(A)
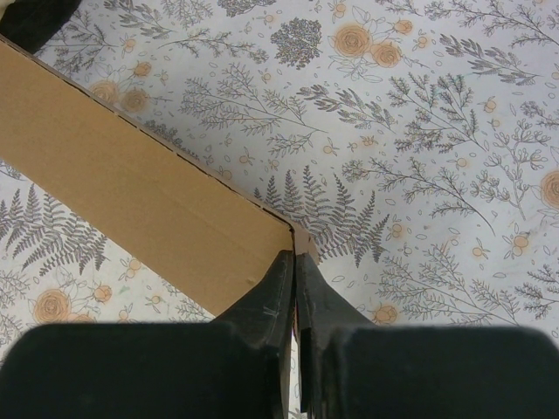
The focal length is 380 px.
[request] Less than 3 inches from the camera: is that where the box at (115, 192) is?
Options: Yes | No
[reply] No
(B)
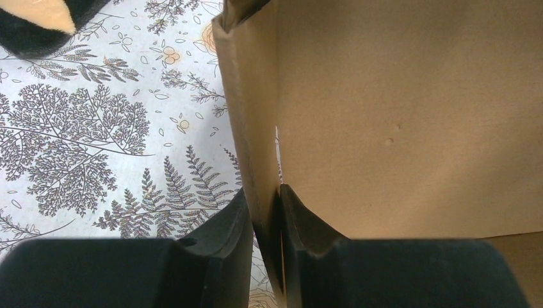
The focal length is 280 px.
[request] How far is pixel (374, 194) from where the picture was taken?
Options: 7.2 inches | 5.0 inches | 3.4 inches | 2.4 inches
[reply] 7.2 inches
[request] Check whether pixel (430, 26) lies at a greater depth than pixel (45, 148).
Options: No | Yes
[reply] No
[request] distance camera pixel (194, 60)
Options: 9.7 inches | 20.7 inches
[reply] 9.7 inches
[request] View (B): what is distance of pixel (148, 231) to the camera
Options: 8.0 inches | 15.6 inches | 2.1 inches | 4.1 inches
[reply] 8.0 inches
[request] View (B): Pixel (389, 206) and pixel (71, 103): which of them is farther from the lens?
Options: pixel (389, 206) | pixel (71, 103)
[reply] pixel (71, 103)
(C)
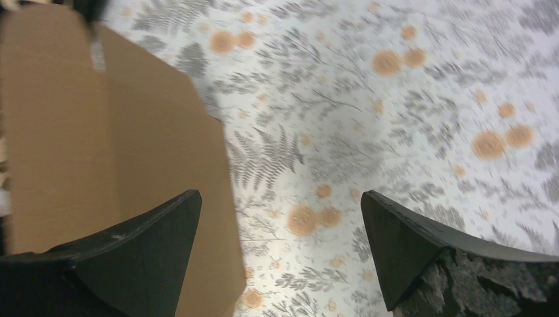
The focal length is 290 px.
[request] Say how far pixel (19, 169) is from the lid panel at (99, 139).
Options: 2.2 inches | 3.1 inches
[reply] 2.2 inches
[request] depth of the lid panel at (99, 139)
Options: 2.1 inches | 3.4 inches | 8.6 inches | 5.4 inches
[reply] 8.6 inches
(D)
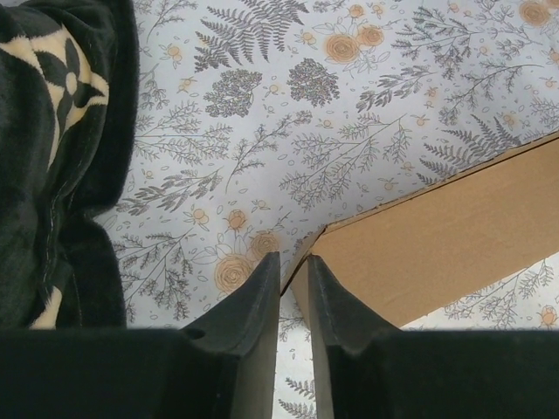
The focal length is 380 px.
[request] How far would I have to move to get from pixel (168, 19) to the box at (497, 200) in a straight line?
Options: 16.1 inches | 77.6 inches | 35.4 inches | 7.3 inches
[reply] 16.1 inches
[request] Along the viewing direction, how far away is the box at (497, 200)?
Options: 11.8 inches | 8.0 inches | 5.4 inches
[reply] 8.0 inches
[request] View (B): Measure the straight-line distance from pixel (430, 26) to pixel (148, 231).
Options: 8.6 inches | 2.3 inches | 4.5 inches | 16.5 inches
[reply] 8.6 inches
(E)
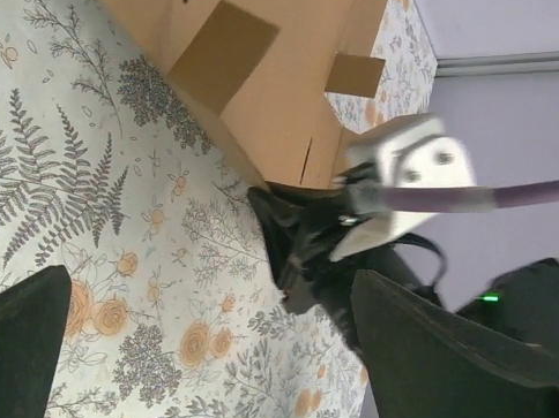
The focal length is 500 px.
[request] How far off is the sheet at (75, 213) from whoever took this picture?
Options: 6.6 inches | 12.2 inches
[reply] 12.2 inches
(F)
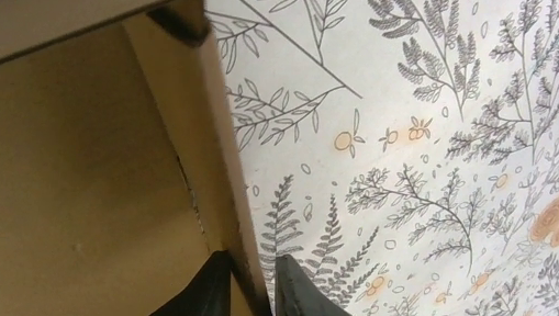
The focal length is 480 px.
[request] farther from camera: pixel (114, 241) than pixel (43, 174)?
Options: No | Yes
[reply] Yes
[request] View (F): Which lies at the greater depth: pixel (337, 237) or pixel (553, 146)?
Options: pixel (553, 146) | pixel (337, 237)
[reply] pixel (553, 146)
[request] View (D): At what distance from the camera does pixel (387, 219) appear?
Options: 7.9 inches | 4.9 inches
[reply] 7.9 inches
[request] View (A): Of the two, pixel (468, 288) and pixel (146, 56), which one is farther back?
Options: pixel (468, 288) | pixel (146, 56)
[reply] pixel (146, 56)
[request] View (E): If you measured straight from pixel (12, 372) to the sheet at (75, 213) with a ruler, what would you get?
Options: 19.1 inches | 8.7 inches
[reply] 8.7 inches
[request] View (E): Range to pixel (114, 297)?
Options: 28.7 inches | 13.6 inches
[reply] 13.6 inches
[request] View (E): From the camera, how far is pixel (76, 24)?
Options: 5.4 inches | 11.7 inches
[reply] 11.7 inches
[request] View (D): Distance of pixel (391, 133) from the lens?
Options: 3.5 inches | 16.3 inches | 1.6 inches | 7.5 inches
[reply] 16.3 inches
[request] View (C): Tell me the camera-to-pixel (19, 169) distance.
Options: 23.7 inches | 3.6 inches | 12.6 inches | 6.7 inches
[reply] 6.7 inches
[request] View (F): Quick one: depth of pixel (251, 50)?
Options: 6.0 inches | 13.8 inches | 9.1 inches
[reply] 6.0 inches
